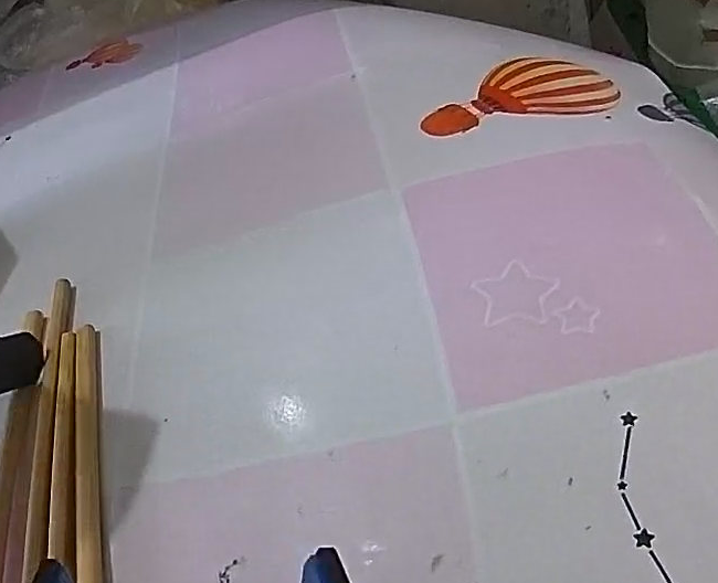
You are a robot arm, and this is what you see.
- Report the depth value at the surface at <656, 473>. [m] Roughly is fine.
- 0.15 m
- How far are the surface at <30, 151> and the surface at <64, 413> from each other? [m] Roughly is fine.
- 0.23 m
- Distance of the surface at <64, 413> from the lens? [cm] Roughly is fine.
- 20 cm
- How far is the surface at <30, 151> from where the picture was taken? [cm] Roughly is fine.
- 37 cm
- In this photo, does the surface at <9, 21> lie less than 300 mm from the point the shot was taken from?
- no
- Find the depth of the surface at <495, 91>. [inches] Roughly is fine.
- 11 in
